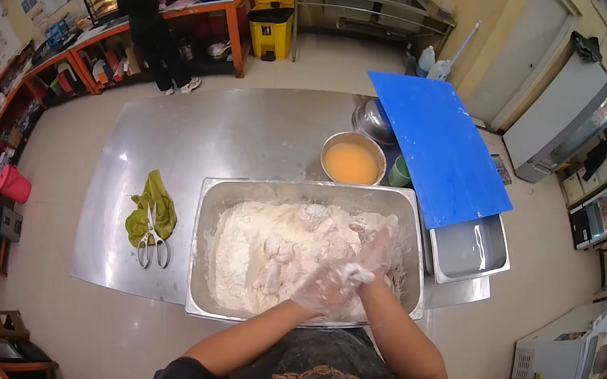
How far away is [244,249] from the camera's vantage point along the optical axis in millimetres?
546

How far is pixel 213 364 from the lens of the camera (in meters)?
0.272

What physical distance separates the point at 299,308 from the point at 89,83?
360.0 cm

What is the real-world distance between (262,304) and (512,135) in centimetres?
326.3

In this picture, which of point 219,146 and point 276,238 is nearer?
point 276,238

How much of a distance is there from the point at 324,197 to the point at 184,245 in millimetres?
416

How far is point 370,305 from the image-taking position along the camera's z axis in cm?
38.7

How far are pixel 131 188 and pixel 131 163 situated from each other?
10.7 centimetres

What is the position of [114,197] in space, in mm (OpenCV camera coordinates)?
(-651, 13, 660)

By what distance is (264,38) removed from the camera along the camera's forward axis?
207.5cm

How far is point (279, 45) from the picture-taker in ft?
7.090

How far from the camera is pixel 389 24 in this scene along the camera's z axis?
186.6 centimetres

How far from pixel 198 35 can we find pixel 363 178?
2364 millimetres

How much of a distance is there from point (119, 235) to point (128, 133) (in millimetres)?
440

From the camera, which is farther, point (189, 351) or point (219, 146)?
point (219, 146)

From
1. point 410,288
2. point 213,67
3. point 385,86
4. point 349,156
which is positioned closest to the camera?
point 410,288

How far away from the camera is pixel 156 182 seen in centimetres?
67.5

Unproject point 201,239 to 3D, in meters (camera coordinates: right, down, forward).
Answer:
(-0.236, 0.113, 0.524)

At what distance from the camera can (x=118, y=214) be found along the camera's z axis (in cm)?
63.7

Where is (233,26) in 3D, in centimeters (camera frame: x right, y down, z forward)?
(-57.1, -139.2, 166.1)

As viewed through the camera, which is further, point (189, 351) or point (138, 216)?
point (138, 216)

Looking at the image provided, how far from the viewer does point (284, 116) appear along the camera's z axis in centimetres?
85.4

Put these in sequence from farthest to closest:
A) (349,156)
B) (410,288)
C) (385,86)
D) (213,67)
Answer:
1. (213,67)
2. (385,86)
3. (349,156)
4. (410,288)
